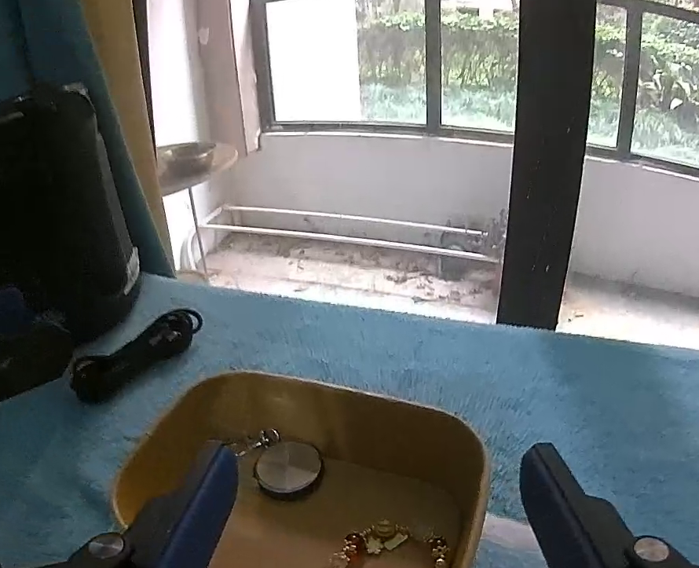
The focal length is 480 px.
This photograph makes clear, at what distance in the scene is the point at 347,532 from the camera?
21.1cm

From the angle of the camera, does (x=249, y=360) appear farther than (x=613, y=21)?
No

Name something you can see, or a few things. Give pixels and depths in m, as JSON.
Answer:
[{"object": "blue-covered bench", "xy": [660, 419], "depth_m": 0.250}]

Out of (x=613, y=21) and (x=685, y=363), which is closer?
(x=685, y=363)

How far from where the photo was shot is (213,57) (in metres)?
1.774

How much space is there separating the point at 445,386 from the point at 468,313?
132.6cm

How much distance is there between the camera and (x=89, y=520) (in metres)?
0.225

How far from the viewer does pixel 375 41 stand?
167.6 cm

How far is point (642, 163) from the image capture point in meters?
1.451

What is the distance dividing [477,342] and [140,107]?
0.389 metres

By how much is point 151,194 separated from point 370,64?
1.486 meters

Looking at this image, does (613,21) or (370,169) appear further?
(370,169)

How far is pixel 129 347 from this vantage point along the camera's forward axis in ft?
1.110

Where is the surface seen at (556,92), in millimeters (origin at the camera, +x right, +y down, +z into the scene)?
(166, -161, 350)

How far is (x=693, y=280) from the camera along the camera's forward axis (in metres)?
1.507

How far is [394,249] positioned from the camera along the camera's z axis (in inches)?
76.11

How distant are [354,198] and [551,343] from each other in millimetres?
1654

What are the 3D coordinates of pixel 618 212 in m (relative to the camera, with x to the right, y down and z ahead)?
(0.957, -0.276, 1.531)
